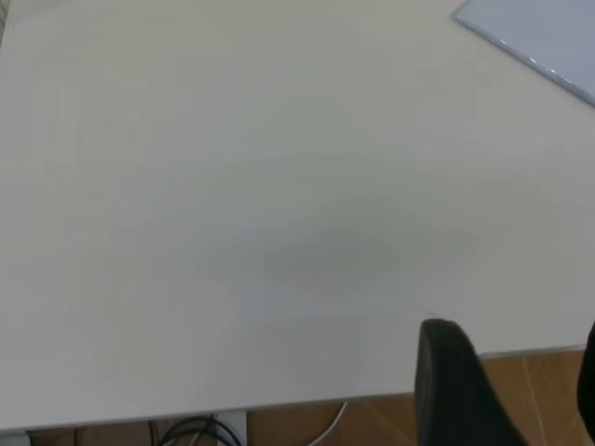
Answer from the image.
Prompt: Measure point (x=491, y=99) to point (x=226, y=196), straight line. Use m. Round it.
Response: about 0.27 m

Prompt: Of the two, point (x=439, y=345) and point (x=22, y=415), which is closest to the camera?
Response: point (x=439, y=345)

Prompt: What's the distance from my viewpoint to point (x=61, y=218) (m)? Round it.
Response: about 0.53 m

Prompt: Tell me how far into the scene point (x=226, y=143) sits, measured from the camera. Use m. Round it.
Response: about 0.55 m

